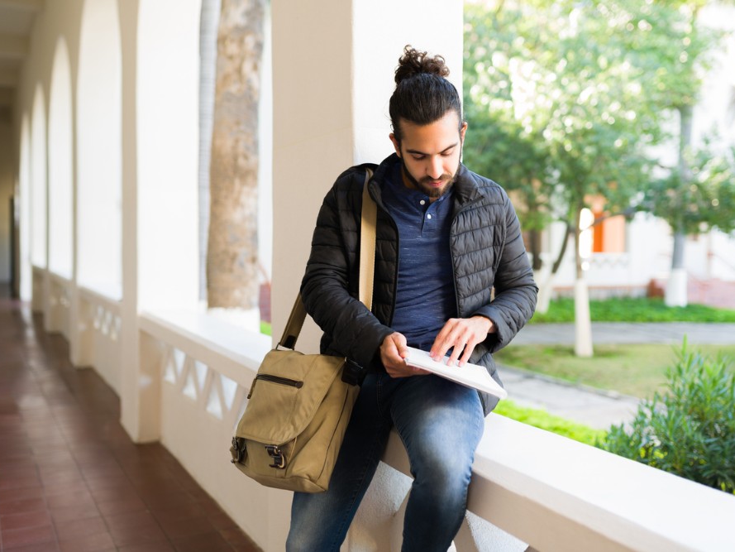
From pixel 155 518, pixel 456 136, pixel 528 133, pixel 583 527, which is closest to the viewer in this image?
pixel 583 527

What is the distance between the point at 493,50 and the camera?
10.9 m

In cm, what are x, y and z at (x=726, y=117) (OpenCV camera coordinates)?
(677, -298, 1320)

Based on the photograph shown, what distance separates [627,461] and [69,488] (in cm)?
313

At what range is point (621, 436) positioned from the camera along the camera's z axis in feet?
11.6

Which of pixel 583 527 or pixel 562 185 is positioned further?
pixel 562 185

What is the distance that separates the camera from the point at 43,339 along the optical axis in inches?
357

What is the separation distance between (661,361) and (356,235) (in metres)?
10.5

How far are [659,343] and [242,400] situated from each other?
11.3 m

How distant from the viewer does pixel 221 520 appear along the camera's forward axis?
330 cm

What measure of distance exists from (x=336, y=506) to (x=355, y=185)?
2.75 ft

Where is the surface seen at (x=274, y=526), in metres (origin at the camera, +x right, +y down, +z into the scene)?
(-0.36, 0.96, 2.67)

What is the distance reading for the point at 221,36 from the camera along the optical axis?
5.99m

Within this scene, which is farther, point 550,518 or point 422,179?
point 422,179

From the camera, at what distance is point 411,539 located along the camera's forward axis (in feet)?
5.23

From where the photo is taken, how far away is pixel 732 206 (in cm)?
1207

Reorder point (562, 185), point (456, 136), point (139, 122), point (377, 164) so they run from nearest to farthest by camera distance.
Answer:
point (456, 136), point (377, 164), point (139, 122), point (562, 185)

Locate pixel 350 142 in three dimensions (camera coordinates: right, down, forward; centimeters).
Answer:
(-5, -41, 214)

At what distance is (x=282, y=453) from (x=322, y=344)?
0.35 m

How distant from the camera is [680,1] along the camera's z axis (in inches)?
323

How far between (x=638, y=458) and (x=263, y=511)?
71.8 inches

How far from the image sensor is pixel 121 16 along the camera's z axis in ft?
15.9

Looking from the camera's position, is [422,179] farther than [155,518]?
No
